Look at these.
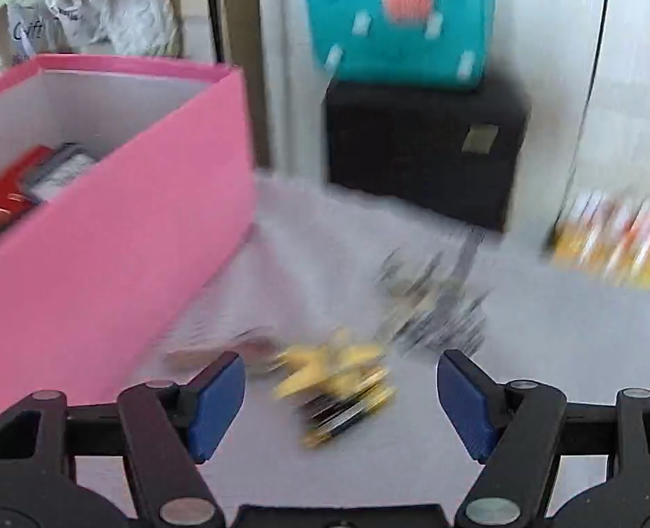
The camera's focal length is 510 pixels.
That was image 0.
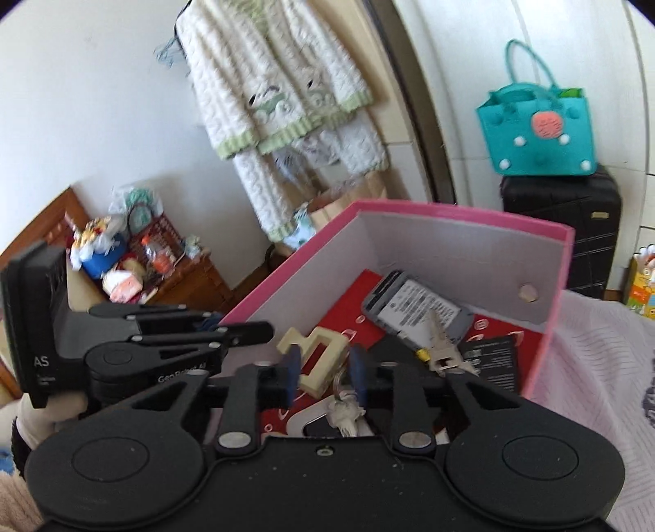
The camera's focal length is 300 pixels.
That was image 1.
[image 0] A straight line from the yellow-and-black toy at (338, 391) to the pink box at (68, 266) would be 13 cm long.
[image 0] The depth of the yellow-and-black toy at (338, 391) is 23 cm.
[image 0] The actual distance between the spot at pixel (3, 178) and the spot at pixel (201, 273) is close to 20 cm.
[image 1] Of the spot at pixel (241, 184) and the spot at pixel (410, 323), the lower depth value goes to the spot at pixel (410, 323).
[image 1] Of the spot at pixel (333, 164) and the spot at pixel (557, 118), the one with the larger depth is the spot at pixel (333, 164).
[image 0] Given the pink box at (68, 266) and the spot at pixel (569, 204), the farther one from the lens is the spot at pixel (569, 204).
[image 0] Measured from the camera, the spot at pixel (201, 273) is 30 cm away.
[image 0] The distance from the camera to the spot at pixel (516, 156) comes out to 83 cm.
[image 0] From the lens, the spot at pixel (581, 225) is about 106 cm away.
